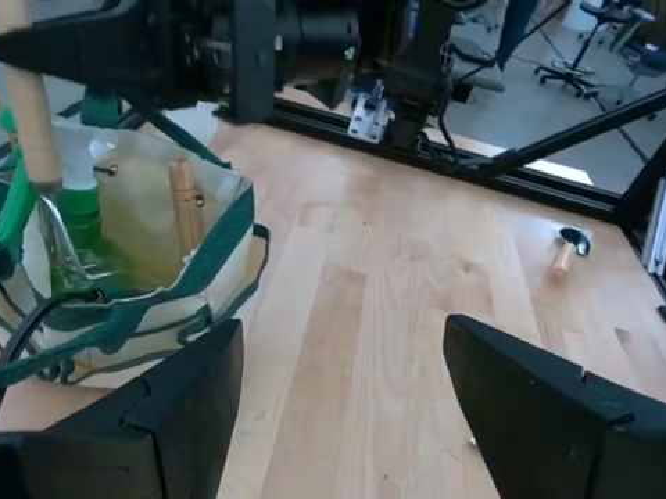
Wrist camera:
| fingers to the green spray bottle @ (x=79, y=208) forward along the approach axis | 18.1 cm |
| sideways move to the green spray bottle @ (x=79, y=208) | 15.1 cm to the left |
